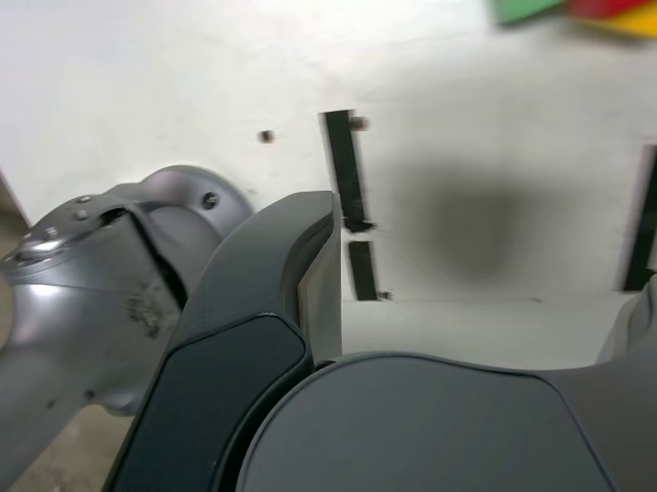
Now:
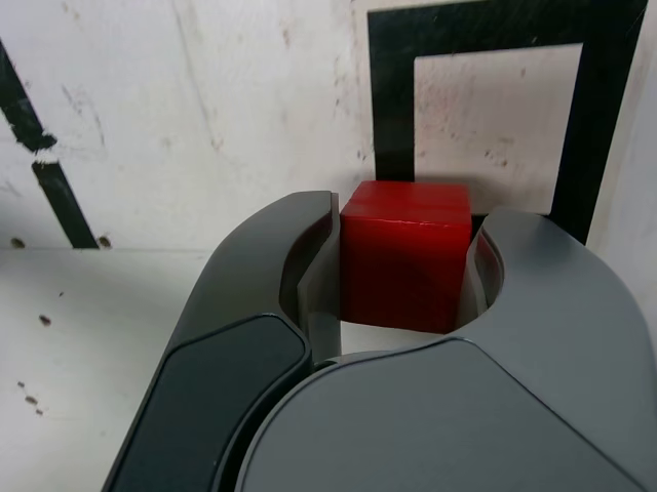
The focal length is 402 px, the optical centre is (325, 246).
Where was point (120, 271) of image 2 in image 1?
[392, 318]
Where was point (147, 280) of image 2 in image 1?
[414, 325]
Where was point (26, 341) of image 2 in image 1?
hidden
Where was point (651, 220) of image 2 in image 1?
out of view
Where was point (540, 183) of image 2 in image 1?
out of view
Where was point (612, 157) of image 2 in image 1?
out of view
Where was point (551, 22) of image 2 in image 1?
out of view
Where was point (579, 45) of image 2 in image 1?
out of view
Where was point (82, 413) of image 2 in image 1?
hidden
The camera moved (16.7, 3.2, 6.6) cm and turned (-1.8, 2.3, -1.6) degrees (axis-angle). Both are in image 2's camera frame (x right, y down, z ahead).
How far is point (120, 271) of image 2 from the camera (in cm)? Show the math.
Same point in image 1: (392, 318)
Lens distortion: small
Corrected for the turn = (392, 318) rotated by (1.8, -2.3, 1.6) degrees = (373, 306)
Disparity in x = 373 - 120 = 253 px
Pixels from centre = 373 - 325 = 48 px
Depth = (focal length * move right - pixels from centre * move ahead) / disparity = (402 * 16.7 - 48 * 6.6) / 253 = (6713.4 - 316.8) / 253 = 6396.6 / 253 = 25.3 cm
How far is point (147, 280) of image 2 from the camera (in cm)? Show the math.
Same point in image 1: (414, 325)
Lens distortion: small
Corrected for the turn = (414, 325) rotated by (1.8, -2.3, 1.6) degrees = (395, 314)
Disparity in x = 395 - 147 = 248 px
Pixels from centre = 395 - 325 = 70 px
Depth = (focal length * move right - pixels from centre * move ahead) / disparity = (402 * 16.7 - 70 * 6.6) / 248 = (6713.4 - 462) / 248 = 6251.4 / 248 = 25.2 cm
